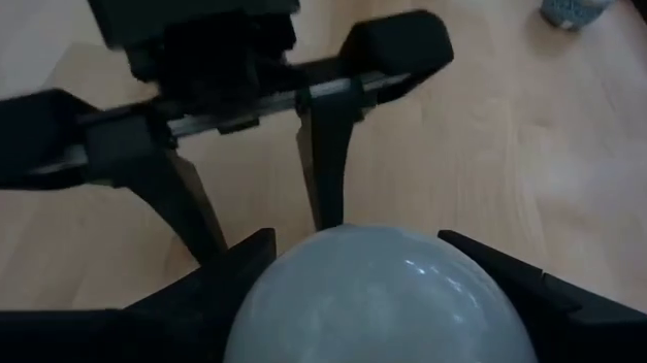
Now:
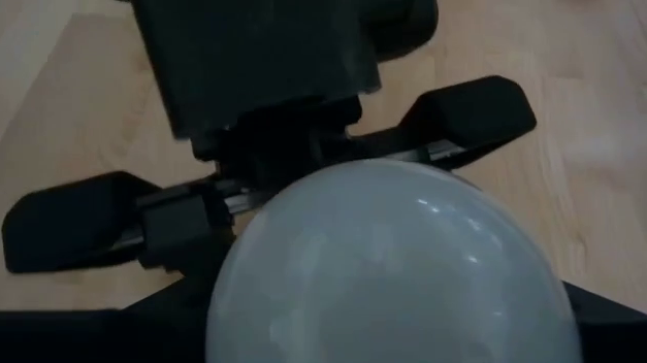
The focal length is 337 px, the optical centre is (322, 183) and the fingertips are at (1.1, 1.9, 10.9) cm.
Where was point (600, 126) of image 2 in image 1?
[567, 169]
